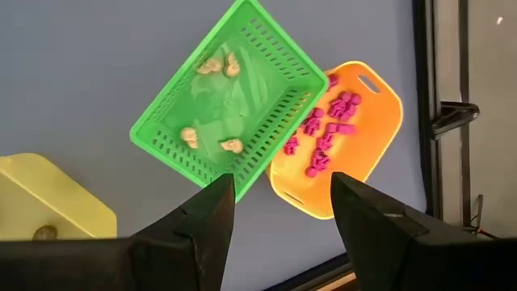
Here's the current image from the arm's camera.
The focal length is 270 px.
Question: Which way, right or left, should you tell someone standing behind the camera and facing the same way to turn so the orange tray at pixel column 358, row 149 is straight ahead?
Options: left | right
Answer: right

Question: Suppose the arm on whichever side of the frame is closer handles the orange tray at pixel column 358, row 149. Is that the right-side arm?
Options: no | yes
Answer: yes

